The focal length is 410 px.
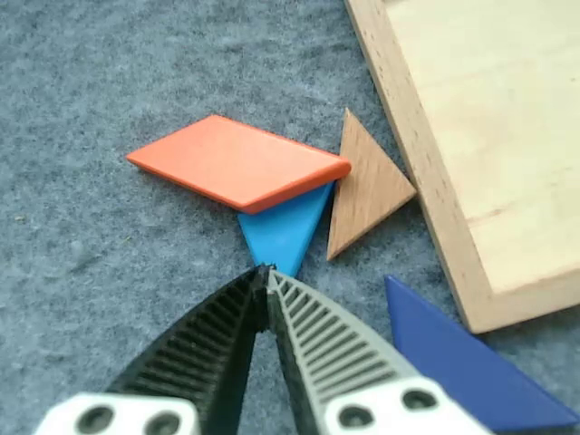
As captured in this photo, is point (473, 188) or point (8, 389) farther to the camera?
point (8, 389)

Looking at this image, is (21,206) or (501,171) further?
(21,206)

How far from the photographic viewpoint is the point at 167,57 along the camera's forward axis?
0.143 m

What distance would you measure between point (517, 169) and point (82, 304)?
0.147 m

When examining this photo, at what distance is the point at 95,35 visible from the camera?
5.84 inches

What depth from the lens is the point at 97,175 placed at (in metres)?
0.144

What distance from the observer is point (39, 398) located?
0.465ft

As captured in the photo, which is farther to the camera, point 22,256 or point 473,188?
point 22,256

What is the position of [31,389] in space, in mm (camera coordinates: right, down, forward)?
(-90, 60, 142)

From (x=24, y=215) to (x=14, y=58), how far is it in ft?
0.195

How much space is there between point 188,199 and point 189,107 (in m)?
0.032

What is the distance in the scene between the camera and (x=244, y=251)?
134 millimetres

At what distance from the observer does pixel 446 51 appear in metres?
0.127

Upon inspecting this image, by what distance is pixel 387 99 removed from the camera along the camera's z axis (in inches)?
4.94

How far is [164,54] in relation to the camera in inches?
5.65

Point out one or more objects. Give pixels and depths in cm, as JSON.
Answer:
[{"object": "blue triangle", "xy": [285, 231], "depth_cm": 12.4}, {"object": "wood triangle", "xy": [365, 186], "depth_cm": 12.0}]

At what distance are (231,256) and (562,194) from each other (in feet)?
0.332

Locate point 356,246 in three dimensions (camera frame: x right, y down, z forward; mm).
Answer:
(21, 9, 130)
